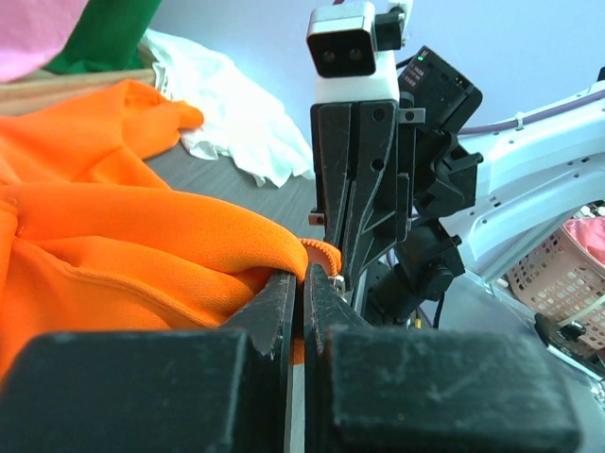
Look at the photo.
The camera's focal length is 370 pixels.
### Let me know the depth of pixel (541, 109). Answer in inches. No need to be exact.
15 in

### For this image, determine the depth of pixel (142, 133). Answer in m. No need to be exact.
0.51 m

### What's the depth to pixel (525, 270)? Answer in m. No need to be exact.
0.81 m

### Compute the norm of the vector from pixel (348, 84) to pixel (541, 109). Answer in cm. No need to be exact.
25 cm

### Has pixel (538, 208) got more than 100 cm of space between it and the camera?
no

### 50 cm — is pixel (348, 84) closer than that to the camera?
yes

